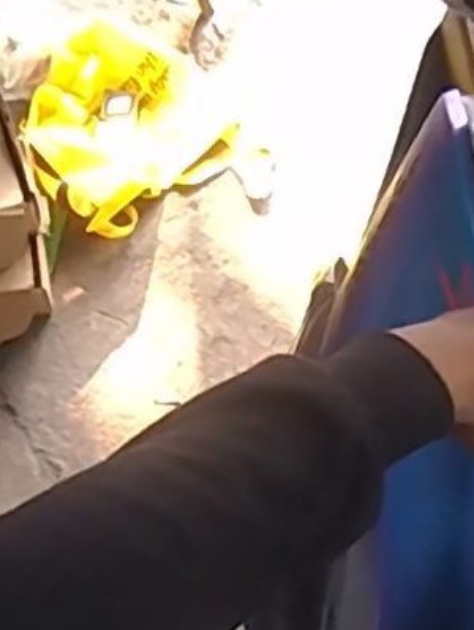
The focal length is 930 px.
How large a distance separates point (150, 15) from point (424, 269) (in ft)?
4.154

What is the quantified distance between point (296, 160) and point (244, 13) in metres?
0.321

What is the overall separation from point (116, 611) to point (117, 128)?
134.8 centimetres

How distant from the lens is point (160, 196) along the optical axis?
5.028ft

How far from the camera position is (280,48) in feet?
5.459

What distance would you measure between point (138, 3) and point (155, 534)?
59.77 inches

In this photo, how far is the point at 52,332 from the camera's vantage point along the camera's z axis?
1.446 meters

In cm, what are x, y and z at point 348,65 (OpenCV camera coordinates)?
(19.5, -43.5, 165.5)

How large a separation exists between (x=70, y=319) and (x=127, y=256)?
0.138 meters

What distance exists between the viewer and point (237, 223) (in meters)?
1.547

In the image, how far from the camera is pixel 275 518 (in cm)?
34.5

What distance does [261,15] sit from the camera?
1.688 metres

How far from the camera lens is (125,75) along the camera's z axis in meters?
1.558

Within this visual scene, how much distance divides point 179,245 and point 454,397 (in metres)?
1.162

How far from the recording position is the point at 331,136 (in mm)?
1586

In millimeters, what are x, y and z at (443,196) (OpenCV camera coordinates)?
(117, -67, 532)

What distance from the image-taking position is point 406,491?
0.534 meters

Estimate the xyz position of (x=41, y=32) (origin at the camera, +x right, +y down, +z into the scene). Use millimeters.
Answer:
(-325, -469, 1574)
